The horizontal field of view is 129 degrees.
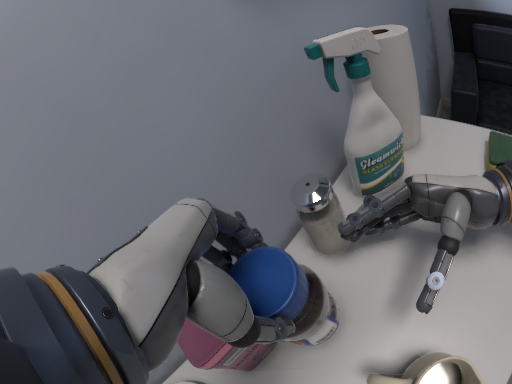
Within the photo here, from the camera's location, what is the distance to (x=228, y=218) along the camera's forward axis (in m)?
0.161

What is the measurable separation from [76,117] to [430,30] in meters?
1.800

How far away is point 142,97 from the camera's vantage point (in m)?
0.196

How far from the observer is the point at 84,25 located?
13.1cm

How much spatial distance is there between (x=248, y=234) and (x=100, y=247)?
0.550 ft

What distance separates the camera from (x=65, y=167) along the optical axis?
16.4 cm

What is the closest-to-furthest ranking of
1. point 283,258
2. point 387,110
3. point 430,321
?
1. point 283,258
2. point 430,321
3. point 387,110

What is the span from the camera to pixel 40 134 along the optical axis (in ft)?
0.456

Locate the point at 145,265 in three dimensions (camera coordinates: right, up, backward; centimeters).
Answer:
(-4.0, -2.7, -7.3)

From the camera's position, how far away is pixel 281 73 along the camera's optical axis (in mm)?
296

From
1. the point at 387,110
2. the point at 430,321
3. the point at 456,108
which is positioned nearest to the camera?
the point at 430,321

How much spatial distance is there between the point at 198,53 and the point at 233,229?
0.194 metres

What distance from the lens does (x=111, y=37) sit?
0.504 feet

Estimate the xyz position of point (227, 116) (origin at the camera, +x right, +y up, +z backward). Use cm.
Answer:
(-3.5, 9.1, -26.5)

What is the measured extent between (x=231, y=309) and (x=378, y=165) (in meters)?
0.307

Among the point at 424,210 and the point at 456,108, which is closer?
the point at 424,210

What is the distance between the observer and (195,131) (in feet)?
0.803

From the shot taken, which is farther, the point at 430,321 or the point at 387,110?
the point at 387,110

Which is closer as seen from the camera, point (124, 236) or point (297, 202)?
point (124, 236)

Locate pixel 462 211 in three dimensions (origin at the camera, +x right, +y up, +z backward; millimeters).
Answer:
(180, -17, -141)

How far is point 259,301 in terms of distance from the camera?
155 millimetres

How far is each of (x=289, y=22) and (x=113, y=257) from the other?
14.27 inches

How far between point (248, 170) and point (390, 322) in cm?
28.1
